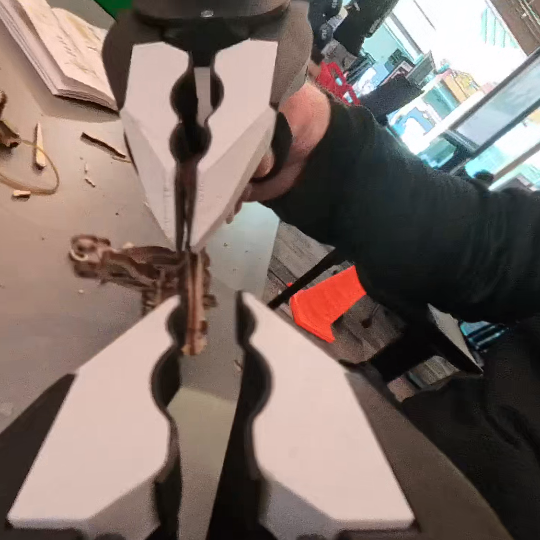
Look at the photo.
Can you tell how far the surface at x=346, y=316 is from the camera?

about 260.4 cm

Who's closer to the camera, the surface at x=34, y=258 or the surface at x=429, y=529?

the surface at x=429, y=529

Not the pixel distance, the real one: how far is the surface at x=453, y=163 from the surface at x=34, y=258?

about 92.4 cm

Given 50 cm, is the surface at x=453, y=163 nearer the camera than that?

no

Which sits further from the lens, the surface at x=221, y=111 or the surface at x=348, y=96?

the surface at x=348, y=96

